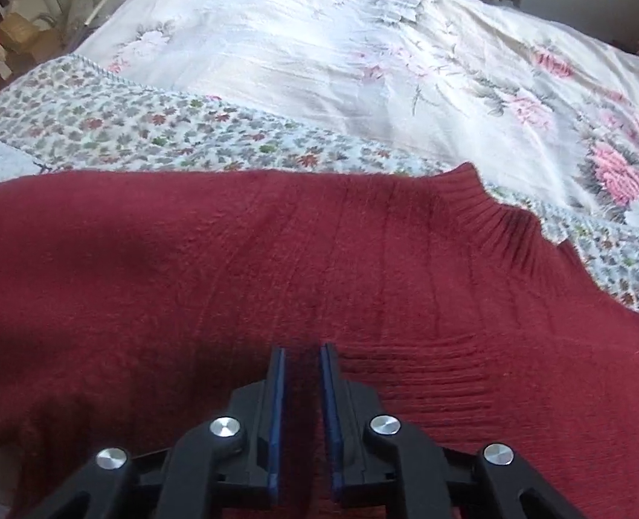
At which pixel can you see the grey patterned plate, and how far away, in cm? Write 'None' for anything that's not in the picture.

None

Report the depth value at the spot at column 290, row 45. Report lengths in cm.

61.9 centimeters

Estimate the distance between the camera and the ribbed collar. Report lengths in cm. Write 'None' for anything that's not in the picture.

23.7 centimeters

